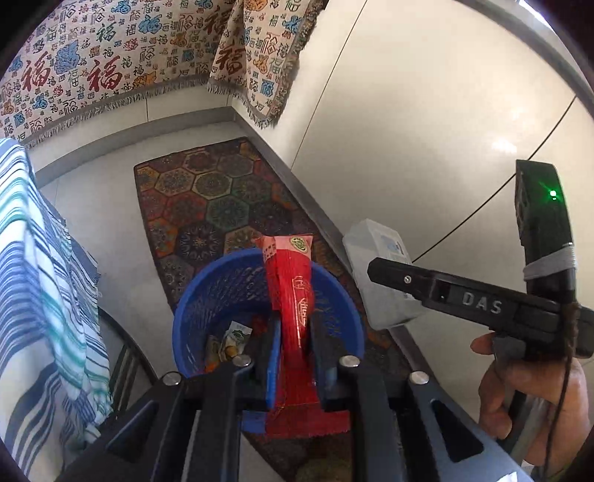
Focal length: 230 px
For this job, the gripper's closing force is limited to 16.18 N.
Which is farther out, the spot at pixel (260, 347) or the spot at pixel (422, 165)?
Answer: the spot at pixel (422, 165)
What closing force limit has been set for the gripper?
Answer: The gripper's closing force is limited to 16.18 N.
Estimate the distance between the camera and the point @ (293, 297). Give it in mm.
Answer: 122 millimeters
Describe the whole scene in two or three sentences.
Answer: A dark gripper holds a shiny red packet above a blue plastic basket with some litter in it. The basket stands near a rug with a hexagon pattern, beside pale panels, with a striped blue and white cloth on the left. On the right, a hand grips a black device marked DAS.
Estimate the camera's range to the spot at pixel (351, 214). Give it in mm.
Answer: 536 millimeters
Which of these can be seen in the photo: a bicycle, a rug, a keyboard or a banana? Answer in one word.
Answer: Rug
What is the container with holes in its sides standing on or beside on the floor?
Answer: A hexagon-patterned rug
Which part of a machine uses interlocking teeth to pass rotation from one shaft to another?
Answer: A gear
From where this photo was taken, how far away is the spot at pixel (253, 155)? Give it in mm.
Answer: 814 millimeters
